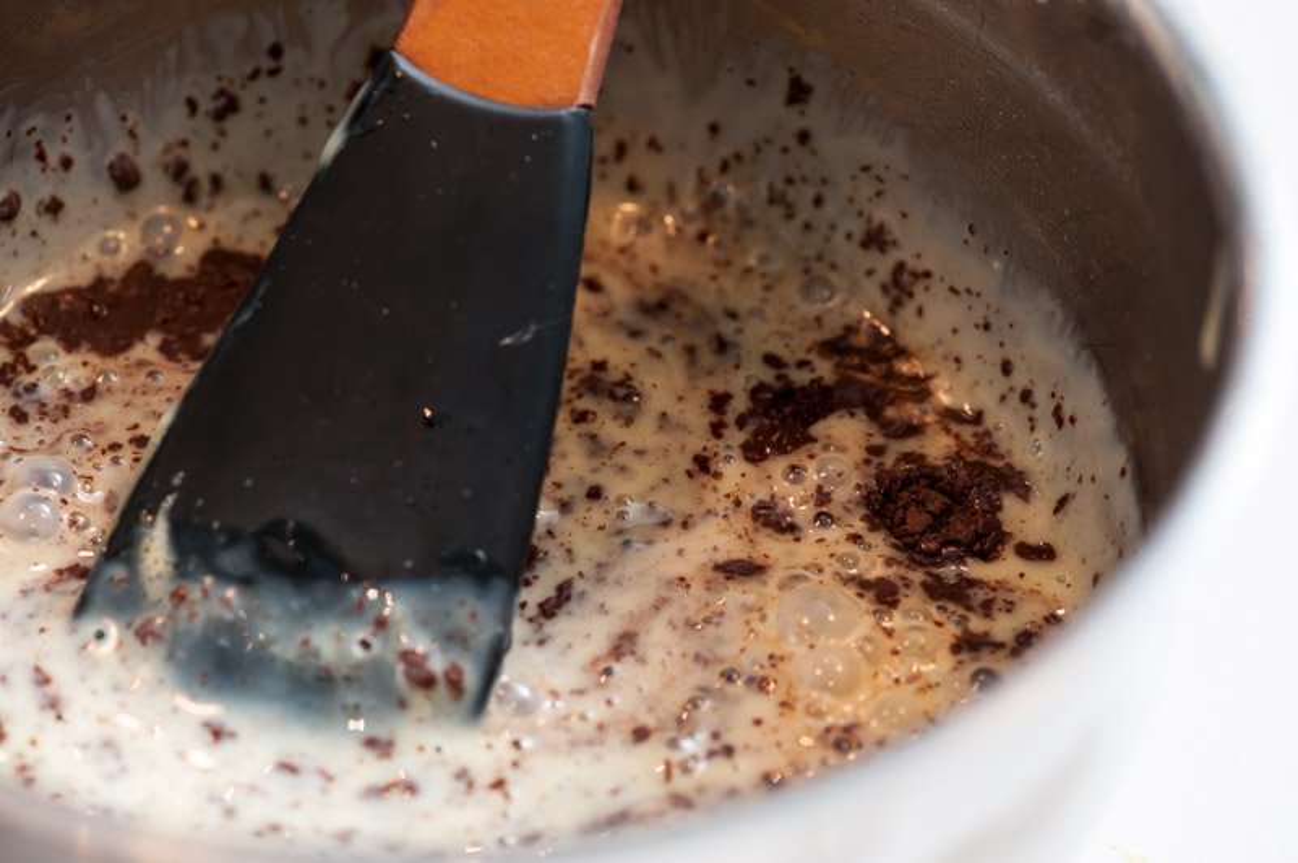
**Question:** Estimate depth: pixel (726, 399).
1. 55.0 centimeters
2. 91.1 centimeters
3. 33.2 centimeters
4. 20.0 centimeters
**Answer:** 3. 33.2 centimeters

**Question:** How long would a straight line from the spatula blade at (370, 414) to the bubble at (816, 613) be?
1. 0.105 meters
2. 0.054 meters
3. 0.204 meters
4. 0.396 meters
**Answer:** 2. 0.054 meters

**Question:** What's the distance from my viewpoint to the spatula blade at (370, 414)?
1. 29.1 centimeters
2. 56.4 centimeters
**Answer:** 1. 29.1 centimeters

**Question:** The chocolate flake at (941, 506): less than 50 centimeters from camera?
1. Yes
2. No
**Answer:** 1. Yes

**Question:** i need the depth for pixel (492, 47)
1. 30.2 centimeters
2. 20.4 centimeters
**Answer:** 1. 30.2 centimeters

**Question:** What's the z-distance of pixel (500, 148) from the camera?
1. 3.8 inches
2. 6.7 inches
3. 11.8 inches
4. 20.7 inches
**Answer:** 3. 11.8 inches

